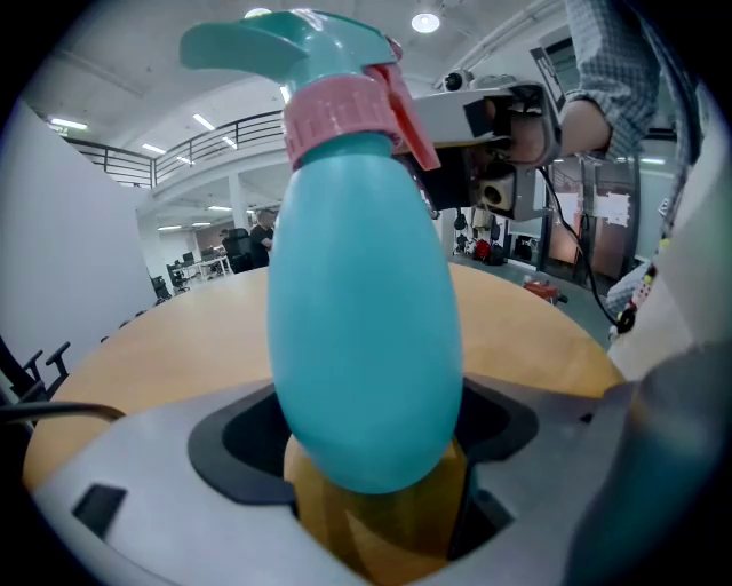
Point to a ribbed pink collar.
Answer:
[337, 116]

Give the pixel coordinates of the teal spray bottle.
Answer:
[367, 333]

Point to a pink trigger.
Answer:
(406, 108)

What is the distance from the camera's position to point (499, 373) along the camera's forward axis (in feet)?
0.41

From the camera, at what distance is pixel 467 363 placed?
0.476ft
